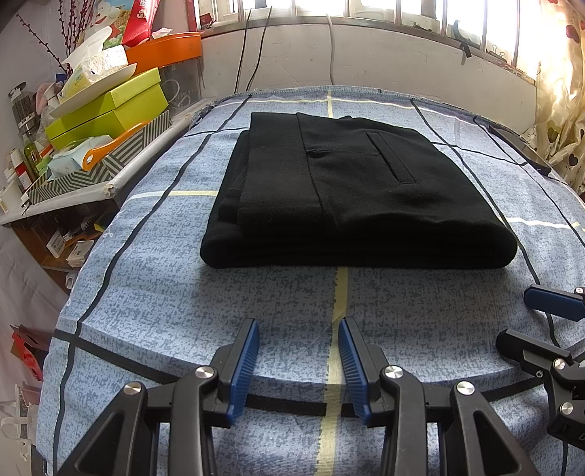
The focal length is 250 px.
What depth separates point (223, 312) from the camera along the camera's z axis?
0.416ft

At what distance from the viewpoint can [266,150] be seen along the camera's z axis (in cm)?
20.4

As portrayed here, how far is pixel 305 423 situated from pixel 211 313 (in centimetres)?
7.5

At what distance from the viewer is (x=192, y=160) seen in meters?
0.254

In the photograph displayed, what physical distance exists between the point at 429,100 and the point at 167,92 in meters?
0.572

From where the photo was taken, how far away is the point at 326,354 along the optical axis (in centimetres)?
10.8

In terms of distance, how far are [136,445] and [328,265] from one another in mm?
130

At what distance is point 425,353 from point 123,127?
1.632 feet

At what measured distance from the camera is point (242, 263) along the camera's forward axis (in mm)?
147

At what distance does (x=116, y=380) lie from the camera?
0.094 meters

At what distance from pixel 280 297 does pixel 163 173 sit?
0.199 m

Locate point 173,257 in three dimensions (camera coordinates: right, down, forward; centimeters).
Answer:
(-8.1, 1.2, 15.5)

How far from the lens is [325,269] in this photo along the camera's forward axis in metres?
0.145

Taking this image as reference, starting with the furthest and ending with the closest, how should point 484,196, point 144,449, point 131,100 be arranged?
point 131,100 > point 484,196 > point 144,449

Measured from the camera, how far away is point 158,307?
0.129 m

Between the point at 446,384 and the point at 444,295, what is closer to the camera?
the point at 446,384

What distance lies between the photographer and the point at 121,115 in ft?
1.033

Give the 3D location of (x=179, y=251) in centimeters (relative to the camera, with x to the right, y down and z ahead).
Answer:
(-7.7, 0.8, 15.9)

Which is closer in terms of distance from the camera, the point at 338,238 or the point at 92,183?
the point at 338,238

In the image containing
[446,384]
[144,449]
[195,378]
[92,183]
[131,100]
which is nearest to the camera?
[144,449]

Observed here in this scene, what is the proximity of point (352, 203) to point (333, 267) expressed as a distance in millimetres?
41

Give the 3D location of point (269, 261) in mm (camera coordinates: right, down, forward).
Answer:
(-14, 14, 146)

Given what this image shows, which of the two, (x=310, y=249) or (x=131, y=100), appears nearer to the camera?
(x=310, y=249)
